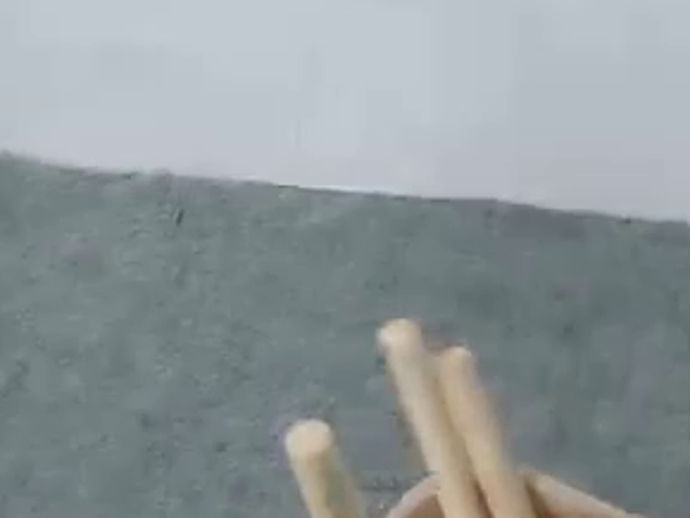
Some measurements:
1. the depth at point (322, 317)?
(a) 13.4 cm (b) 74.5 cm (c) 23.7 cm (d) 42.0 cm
d
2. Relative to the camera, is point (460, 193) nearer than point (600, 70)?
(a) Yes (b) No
b
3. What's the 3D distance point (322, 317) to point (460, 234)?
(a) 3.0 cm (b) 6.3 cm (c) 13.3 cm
b
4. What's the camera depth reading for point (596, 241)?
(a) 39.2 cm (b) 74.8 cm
a
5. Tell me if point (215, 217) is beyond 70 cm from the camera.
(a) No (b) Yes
a
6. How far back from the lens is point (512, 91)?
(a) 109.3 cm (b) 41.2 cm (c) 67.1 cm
b
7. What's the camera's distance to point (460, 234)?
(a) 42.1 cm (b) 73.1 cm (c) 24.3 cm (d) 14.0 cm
a
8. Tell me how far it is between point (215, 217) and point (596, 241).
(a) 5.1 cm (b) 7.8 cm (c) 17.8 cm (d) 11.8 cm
c
